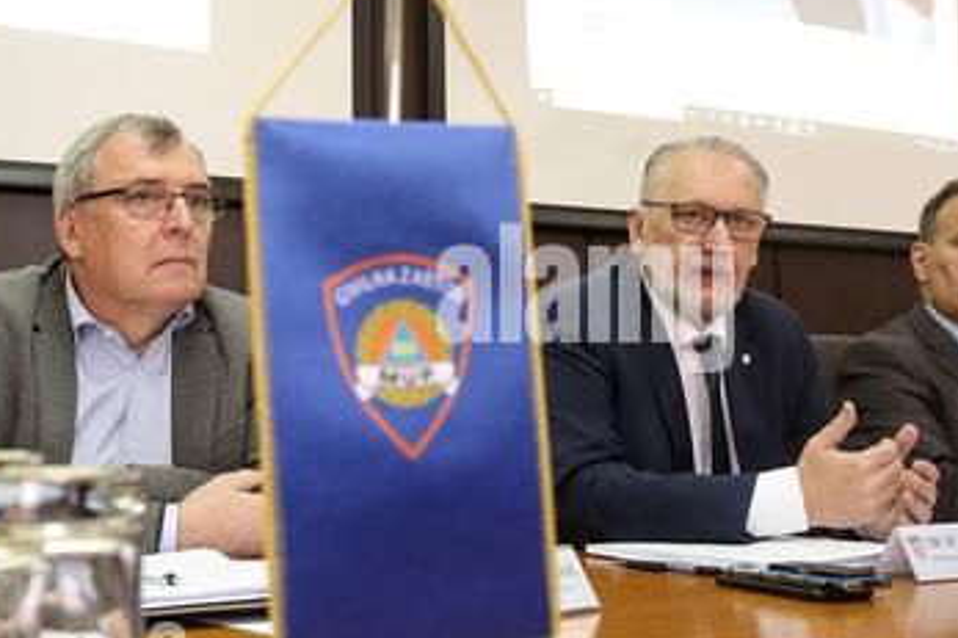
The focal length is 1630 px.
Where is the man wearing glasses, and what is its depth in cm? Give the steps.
Pixel: (702, 382)
Edge pixels: (647, 161), (771, 534)
Apparent span = sqrt((771 - 647)^2 + (534 - 161)^2) = 393 px
Actual span ≈ 59.0 cm
Distance from the camera = focal length * actual span / apparent span = 1630 * 59.0 / 393 = 244.7 cm
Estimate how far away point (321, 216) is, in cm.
107.2
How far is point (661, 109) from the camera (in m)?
3.232
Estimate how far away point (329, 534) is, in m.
1.055
